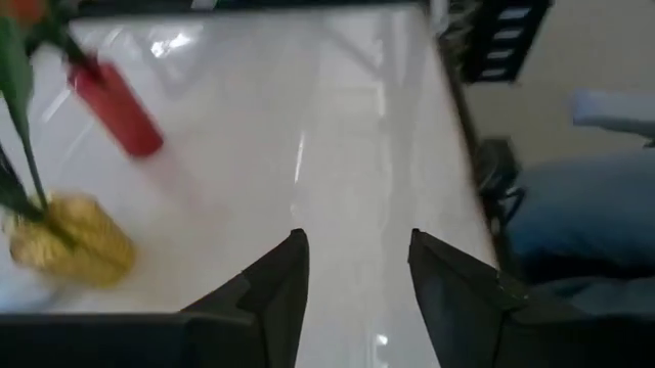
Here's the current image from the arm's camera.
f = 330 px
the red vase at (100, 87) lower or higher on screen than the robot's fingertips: higher
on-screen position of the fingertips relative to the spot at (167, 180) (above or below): below
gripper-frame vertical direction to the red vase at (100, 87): up
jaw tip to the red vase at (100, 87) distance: 40.4 cm
